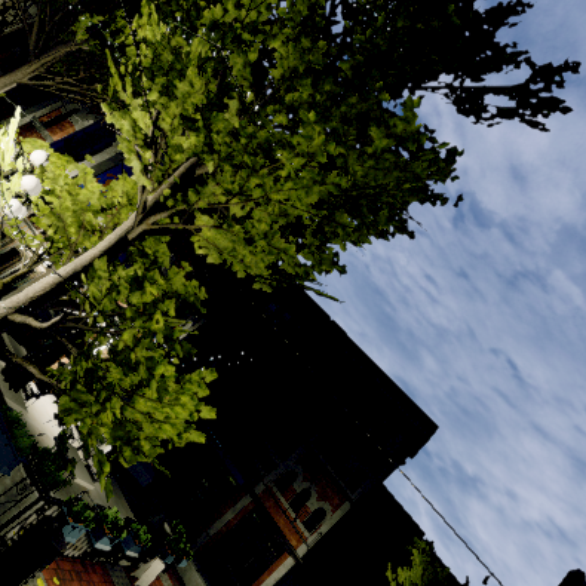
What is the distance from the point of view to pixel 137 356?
3938 mm

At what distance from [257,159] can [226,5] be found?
5.15 ft

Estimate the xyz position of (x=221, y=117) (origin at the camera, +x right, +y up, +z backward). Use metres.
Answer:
(-0.68, 1.67, -4.26)

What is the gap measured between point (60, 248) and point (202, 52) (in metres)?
3.56

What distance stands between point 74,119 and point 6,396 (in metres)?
7.29

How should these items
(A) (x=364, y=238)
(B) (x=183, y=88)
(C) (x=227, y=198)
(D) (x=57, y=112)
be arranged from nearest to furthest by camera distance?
1. (B) (x=183, y=88)
2. (C) (x=227, y=198)
3. (A) (x=364, y=238)
4. (D) (x=57, y=112)

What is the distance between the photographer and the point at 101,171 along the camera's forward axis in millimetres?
11218

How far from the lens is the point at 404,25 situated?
489 centimetres

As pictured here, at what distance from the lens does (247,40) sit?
450 centimetres

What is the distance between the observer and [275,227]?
4860 millimetres

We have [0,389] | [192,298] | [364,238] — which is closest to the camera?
[364,238]

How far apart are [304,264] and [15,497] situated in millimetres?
5743

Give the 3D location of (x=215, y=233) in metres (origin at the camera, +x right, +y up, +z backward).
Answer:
(-0.84, 0.67, -5.04)

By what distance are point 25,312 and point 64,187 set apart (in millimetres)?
1710

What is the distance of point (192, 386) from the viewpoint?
5527 mm

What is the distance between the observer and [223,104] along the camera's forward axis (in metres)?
4.74

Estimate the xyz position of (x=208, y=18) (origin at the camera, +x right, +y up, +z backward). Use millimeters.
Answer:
(-784, 2550, -4028)

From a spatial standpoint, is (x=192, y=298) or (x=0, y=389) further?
(x=0, y=389)

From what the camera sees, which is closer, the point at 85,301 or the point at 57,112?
the point at 85,301

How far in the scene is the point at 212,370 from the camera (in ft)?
18.5

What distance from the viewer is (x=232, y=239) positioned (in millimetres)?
5050

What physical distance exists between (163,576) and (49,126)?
1477 cm

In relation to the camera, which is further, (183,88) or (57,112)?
(57,112)
